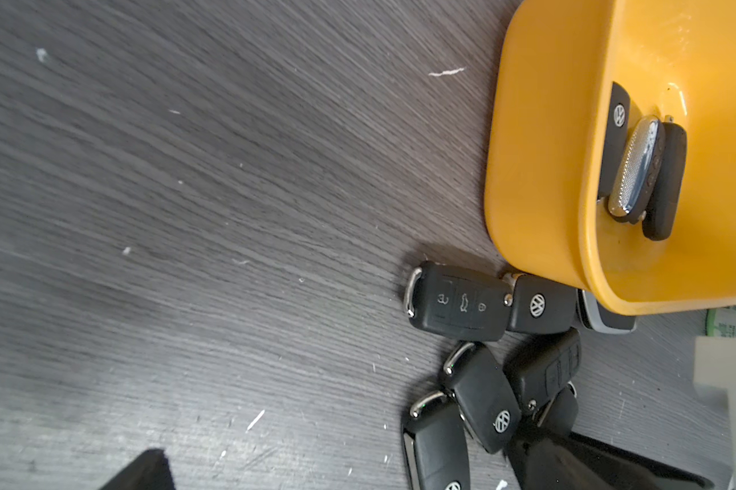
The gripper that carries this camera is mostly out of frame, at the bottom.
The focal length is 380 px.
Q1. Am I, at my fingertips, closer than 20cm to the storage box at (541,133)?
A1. yes

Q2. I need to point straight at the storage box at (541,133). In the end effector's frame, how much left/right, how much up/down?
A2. right: 8.8cm, then up: 5.7cm

